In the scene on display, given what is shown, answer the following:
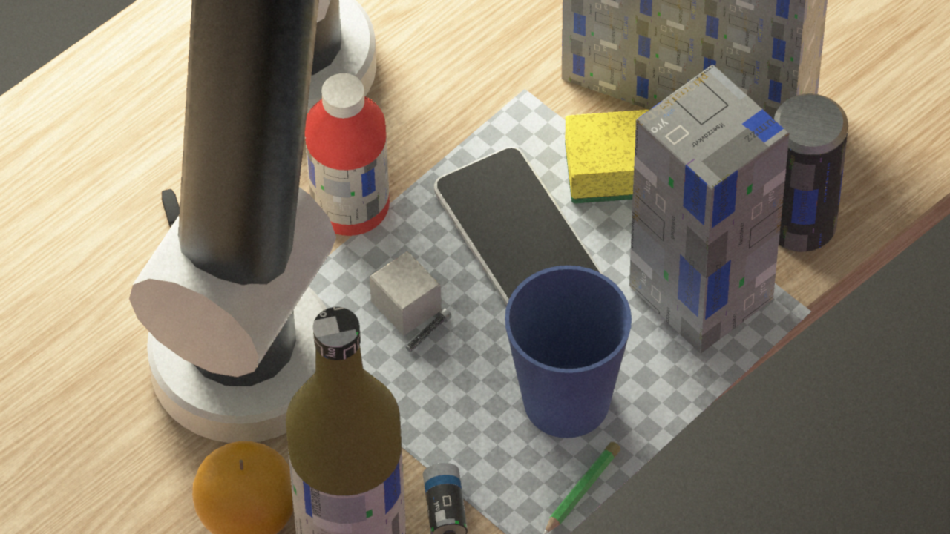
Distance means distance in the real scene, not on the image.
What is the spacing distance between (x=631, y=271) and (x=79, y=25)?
116.5cm

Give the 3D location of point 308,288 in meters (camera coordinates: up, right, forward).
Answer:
(-0.015, -0.120, 2.918)

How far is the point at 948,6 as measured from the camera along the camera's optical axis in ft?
10.144

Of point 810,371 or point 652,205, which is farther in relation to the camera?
point 810,371

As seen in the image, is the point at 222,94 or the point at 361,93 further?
the point at 361,93

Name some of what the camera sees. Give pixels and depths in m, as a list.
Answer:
- cup (567,346): 2.897 m
- can (812,170): 2.877 m

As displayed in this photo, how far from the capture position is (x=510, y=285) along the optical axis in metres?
2.947

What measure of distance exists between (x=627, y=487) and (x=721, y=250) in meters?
0.872

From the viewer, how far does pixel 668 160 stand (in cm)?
277.4

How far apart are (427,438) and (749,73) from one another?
14.10 inches

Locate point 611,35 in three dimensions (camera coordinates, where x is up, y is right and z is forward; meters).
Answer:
(0.170, 0.100, 2.985)

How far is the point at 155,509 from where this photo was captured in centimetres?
285.7

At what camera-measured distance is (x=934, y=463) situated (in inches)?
144.88

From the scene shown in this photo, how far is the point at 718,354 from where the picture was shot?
2.922m

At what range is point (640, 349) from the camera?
292.5 centimetres

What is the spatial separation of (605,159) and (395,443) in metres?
0.384

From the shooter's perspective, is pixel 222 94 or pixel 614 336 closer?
pixel 222 94

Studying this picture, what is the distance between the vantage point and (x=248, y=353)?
2776mm
